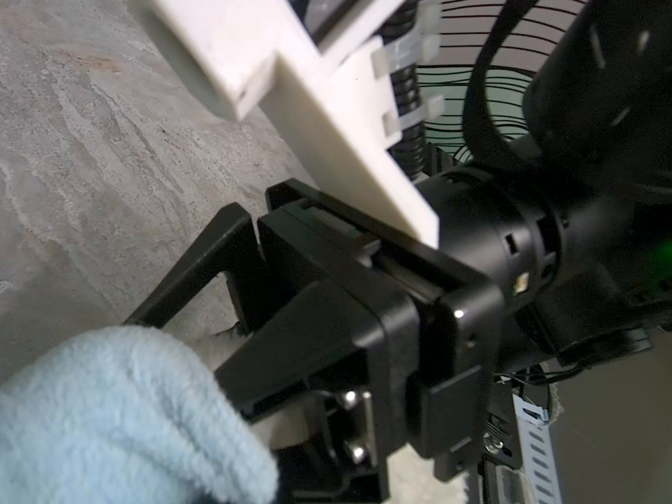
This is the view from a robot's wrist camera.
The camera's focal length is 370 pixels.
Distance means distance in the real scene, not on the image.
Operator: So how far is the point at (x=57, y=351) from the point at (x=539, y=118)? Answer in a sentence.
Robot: My estimate is 0.146m.
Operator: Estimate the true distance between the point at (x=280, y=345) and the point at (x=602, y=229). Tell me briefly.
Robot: About 0.124m, straight-line.
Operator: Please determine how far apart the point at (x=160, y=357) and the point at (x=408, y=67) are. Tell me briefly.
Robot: Estimated: 0.100m.
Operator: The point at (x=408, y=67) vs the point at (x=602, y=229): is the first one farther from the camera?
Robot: No
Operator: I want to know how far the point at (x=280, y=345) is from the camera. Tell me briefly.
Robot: Roughly 0.083m from the viewpoint.
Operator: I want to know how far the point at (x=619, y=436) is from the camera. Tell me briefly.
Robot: Close to 0.463m.
